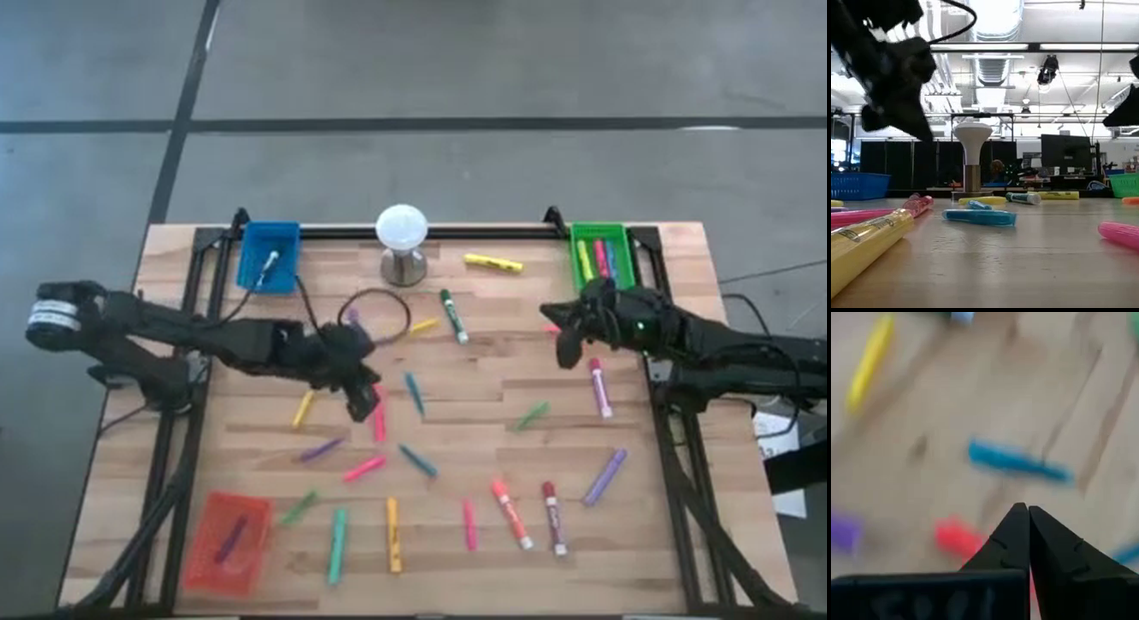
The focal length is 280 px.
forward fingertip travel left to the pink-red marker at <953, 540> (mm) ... 50
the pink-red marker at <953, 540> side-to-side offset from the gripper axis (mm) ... 42 left
